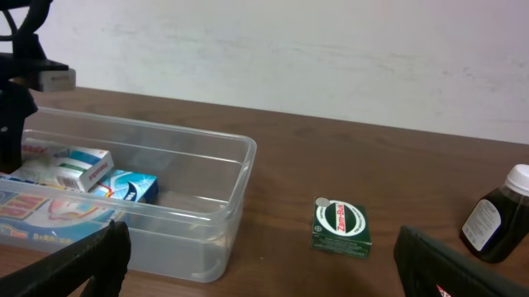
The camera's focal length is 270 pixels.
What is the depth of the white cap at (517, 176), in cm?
28.0
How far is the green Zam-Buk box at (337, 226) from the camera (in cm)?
28.9
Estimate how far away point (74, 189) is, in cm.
28.9
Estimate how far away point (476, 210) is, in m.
0.310
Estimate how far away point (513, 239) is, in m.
0.277
